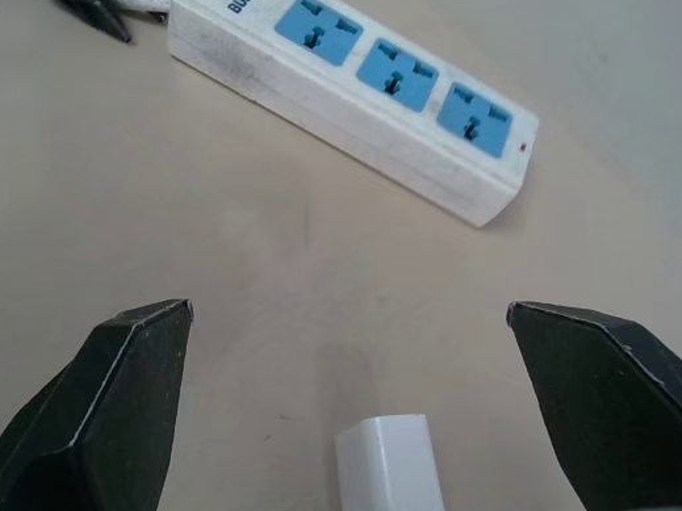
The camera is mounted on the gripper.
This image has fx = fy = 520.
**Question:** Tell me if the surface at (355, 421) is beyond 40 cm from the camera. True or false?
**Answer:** False.

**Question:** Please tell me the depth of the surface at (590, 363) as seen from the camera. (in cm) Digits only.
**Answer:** 7.9

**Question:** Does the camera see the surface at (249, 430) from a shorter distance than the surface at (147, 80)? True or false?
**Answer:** True.

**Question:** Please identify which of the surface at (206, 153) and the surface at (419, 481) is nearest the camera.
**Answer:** surface at (419, 481)

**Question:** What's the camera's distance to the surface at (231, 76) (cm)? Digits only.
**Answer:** 22.2

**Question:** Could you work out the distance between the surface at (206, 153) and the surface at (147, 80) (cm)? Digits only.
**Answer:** 4.2

